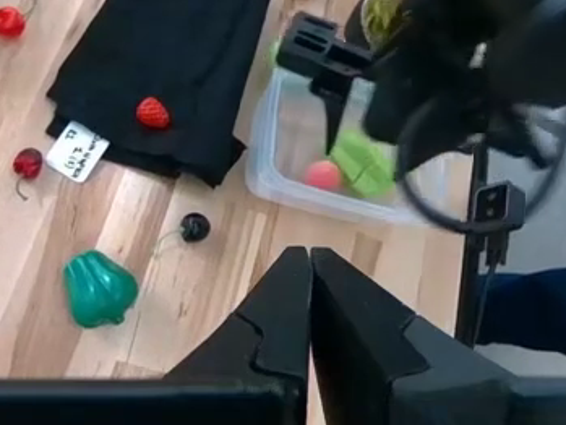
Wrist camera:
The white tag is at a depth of 42.9 cm.
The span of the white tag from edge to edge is 3.5 cm.
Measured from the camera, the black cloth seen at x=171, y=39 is 48.5 cm away.
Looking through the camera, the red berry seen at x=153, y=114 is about 44.5 cm away.
